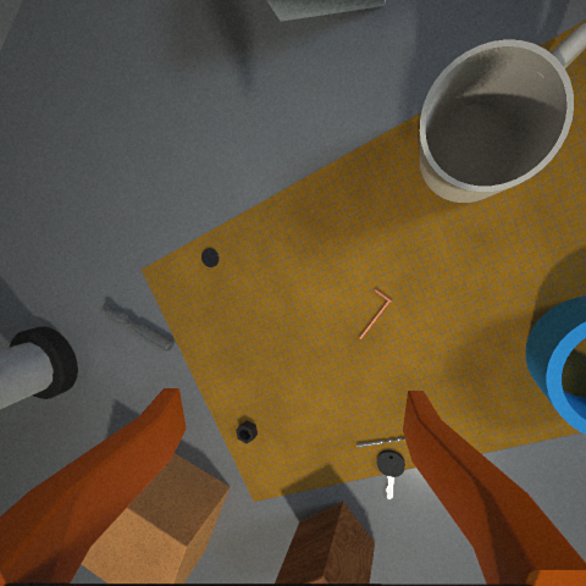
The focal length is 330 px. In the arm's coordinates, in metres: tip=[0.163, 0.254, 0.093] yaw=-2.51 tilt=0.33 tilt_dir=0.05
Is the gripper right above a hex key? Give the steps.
Hex key: pixel (377, 314)
Spot straight below the gripper: (362, 310)
Offset right in the picture ≈ 0.015 m
Offset up in the picture ≈ -0.001 m
Picture right, in the arm's axes = (cos(yaw), sin(yaw)) = (cos(-2.51), sin(-2.51)) = (-0.807, -0.590)
Picture up, in the arm's axes = (-sin(yaw), cos(yaw)) = (0.590, -0.807)
Move = offset right · picture right + offset up · picture up = 0.015 · (-0.807, -0.590) + (-0.001) · (0.590, -0.807) = (-0.013, -0.008) m
Goal = tip + move = (0.163, 0.254) + (-0.013, -0.008) = (0.150, 0.246) m
Length of the move = √((-0.013)² + (-0.008)²) = 0.015 m
Lined up (within 0.02 m)? 0.015 < 0.02, so yes
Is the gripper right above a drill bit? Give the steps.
Drill bit: pixel (379, 442)
Spot straight below the gripper: (362, 310)
Offset right in the picture ≈ 0.022 m
Offset up in the picture ≈ -0.129 m
Picture right, in the arm's axes = (cos(yaw), sin(yaw)) = (cos(-2.51), sin(-2.51)) = (-0.807, -0.590)
Picture up, in the arm's axes = (-sin(yaw), cos(yaw)) = (0.590, -0.807)
Move = offset right · picture right + offset up · picture up = 0.022 · (-0.807, -0.590) + (-0.129) · (0.590, -0.807) = (-0.094, 0.091) m
Goal = tip + move = (0.163, 0.254) + (-0.094, 0.091) = (0.069, 0.345) m
Length of the move = √((-0.094)² + 0.091²) = 0.131 m
Lined up (within 0.02 m)? 0.131 ≥ 0.02, so no
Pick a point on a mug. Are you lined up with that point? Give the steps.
Mug: pixel (497, 116)
Spot straight below the gripper: (362, 310)
Offset right in the picture ≈ 0.095 m
Offset up in the picture ≈ 0.157 m
Picture right, in the arm's axes = (cos(yaw), sin(yaw)) = (cos(-2.51), sin(-2.51)) = (-0.807, -0.590)
Picture up, in the arm's axes = (-sin(yaw), cos(yaw)) = (0.590, -0.807)
Move = offset right · picture right + offset up · picture up = 0.095 · (-0.807, -0.590) + 0.157 · (0.590, -0.807) = (0.016, -0.183) m
Goal = tip + move = (0.163, 0.254) + (0.016, -0.183) = (0.179, 0.071) m
Length of the move = √(0.016² + (-0.183)²) = 0.184 m
Lined up (within 0.02 m)? 0.184 ≥ 0.02, so no
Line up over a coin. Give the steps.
Coin: pixel (210, 258)
Spot straight below the gripper: (362, 310)
Offset right in the picture ≈ -0.155 m
Offset up in the picture ≈ 0.042 m
Picture right, in the arm's axes = (cos(yaw), sin(yaw)) = (cos(-2.51), sin(-2.51)) = (-0.807, -0.590)
Picture up, in the arm's axes = (-sin(yaw), cos(yaw)) = (0.590, -0.807)
Move = offset right · picture right + offset up · picture up = -0.155 · (-0.807, -0.590) + 0.042 · (0.590, -0.807) = (0.150, 0.058) m
Goal = tip + move = (0.163, 0.254) + (0.150, 0.058) = (0.313, 0.312) m
Length of the move = √(0.150² + 0.058²) = 0.161 m
Lined up before the move (within 0.02 m)? 0.161 ≥ 0.02, so no
